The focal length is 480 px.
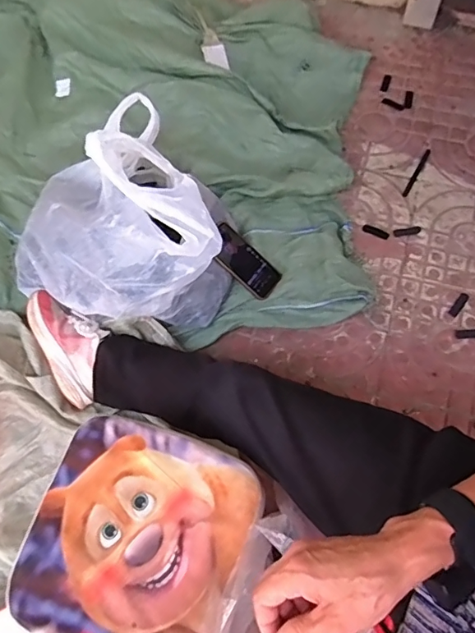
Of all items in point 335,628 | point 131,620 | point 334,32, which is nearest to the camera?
point 335,628

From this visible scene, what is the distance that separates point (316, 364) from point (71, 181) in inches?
24.81

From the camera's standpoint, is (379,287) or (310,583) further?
(379,287)

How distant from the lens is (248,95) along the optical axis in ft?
3.672

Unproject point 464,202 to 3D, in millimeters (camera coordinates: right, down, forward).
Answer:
(505, -254, 1069)

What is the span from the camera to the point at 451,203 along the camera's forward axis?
42.26 inches

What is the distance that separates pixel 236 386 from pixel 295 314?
0.362 meters

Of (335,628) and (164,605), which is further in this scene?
(164,605)

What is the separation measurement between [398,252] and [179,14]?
0.798 m

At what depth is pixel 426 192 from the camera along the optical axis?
3.536 ft

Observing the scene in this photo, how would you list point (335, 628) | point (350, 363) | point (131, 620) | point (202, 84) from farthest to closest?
point (202, 84) → point (350, 363) → point (131, 620) → point (335, 628)

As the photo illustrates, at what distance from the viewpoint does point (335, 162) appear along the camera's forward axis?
103.6 cm

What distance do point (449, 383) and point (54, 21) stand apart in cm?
126.1

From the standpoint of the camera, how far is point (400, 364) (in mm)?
901

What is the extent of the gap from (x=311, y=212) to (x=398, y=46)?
57.5cm

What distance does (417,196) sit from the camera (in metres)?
1.076

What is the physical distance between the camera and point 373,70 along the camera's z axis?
3.985ft

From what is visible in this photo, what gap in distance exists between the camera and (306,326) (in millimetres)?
934

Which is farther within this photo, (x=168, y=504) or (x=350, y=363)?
(x=350, y=363)

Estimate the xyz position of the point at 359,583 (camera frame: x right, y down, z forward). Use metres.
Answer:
(0.083, 0.181, 0.321)

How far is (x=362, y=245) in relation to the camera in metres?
1.029

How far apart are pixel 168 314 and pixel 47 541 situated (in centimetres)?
42.6

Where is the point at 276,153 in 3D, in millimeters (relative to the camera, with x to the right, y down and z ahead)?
(87, -360, 1072)
